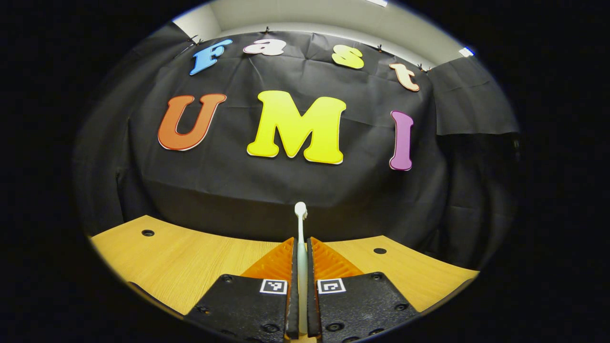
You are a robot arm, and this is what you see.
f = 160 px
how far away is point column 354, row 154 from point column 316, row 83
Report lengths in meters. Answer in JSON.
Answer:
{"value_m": 0.363}
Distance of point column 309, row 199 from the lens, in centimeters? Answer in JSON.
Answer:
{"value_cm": 47.3}
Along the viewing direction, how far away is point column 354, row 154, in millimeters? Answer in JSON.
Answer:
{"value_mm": 511}
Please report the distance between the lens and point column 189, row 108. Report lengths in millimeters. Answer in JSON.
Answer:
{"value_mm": 413}
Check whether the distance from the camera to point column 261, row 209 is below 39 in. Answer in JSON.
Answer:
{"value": true}
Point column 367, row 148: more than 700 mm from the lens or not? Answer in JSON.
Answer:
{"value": false}
